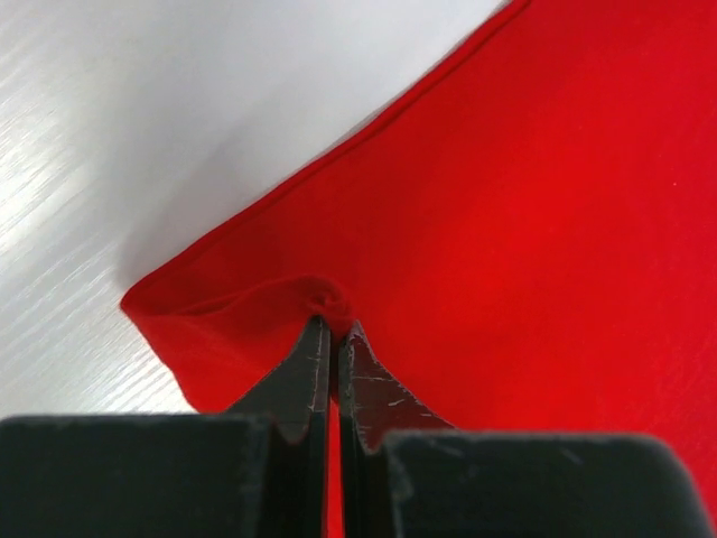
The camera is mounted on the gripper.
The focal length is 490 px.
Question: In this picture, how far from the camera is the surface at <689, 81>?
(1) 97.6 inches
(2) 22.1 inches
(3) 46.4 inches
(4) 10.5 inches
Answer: (4) 10.5 inches

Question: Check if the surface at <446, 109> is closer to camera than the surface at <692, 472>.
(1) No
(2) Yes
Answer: (2) Yes

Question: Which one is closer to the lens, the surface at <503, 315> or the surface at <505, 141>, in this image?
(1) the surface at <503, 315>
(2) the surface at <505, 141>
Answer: (2) the surface at <505, 141>

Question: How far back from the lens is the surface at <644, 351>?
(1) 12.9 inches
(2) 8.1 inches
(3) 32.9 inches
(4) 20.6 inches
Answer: (1) 12.9 inches

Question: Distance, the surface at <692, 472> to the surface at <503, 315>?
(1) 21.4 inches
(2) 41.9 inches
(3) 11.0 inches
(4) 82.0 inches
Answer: (3) 11.0 inches

